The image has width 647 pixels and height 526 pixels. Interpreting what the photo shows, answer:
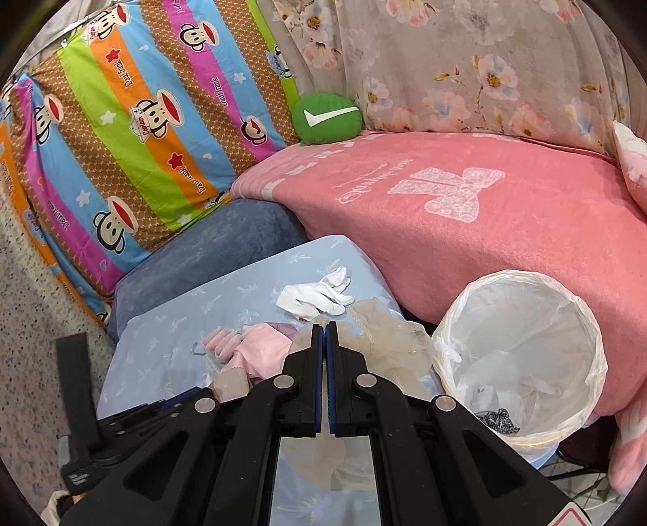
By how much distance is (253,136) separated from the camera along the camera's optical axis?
997mm

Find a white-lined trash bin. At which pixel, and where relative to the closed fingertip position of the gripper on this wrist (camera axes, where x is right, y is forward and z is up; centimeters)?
(522,352), offset (35.5, 20.3, -10.9)

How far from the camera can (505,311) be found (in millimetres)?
322

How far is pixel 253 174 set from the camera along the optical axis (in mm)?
1009

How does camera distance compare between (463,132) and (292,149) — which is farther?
(292,149)

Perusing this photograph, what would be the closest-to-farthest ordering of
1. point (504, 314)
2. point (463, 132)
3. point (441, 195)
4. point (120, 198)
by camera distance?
point (504, 314)
point (441, 195)
point (120, 198)
point (463, 132)

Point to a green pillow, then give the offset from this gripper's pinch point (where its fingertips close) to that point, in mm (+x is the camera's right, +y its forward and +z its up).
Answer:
[326, 119], offset (7, 936, 780)

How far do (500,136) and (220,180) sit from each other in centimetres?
116.1

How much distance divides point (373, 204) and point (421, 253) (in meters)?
0.146

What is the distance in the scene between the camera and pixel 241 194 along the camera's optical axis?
39.72 inches

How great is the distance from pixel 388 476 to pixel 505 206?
0.495 m

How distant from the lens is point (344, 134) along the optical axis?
1097 millimetres

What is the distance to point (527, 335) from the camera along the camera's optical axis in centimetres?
31.4

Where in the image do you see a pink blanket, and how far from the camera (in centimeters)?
(485, 211), 37.8 centimeters

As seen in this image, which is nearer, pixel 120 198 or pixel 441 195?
pixel 441 195

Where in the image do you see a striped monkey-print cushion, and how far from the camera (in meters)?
(142, 121), 0.622 meters

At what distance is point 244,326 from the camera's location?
0.399m

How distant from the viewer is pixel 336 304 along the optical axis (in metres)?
0.369

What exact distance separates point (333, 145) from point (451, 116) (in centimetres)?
53.2

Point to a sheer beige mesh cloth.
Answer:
(388, 336)

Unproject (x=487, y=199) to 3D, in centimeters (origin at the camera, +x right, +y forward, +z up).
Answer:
(31.8, 40.4, 14.3)

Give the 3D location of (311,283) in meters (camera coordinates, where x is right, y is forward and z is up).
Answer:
(-0.021, 0.398, -0.019)
